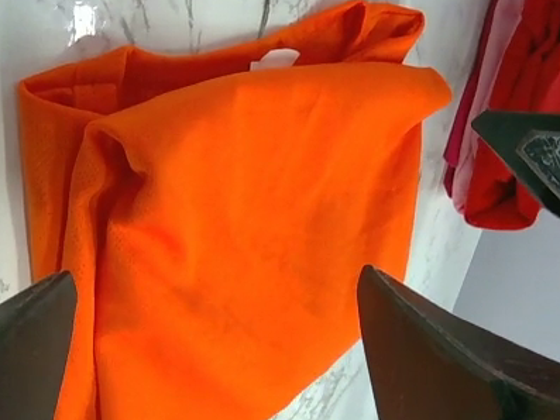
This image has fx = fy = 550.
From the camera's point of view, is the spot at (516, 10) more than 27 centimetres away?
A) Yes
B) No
A

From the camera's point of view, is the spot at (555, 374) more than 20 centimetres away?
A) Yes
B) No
B

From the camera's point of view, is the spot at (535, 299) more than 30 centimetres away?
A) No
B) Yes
B

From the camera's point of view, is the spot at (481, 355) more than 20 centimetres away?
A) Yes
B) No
B

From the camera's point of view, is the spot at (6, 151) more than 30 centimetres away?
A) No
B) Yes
A

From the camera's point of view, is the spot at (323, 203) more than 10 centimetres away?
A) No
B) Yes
B

